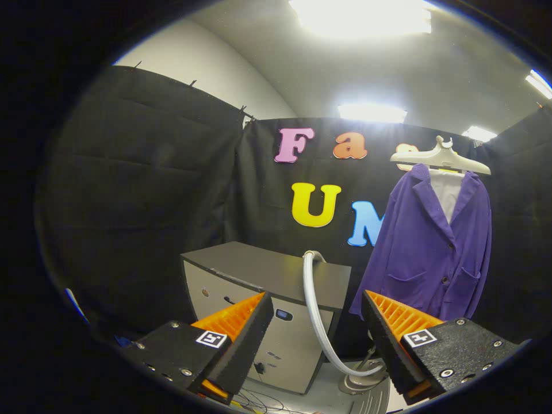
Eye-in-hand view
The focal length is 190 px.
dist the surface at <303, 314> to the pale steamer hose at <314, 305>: 56 mm
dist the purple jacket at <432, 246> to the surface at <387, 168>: 781 mm
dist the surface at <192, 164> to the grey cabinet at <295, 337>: 1123 mm
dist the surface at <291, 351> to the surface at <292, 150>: 1254 mm
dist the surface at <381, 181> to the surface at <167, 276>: 1476 mm
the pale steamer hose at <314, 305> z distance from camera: 336 mm
